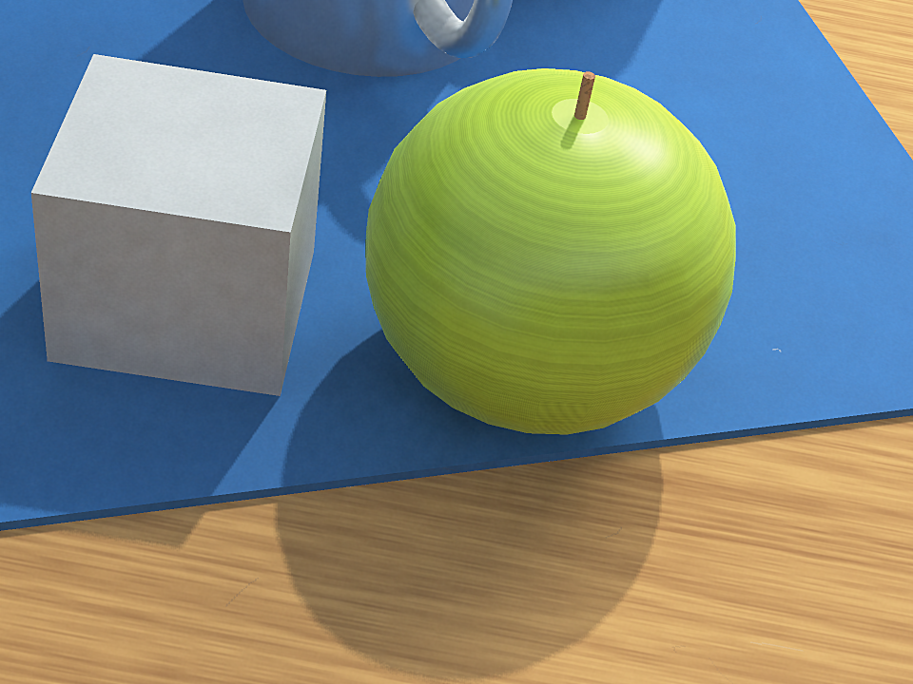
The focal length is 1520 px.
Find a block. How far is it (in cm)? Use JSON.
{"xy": [179, 223], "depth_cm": 31.5}
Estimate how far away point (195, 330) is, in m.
0.337
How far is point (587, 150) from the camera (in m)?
0.306
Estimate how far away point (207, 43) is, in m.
0.442
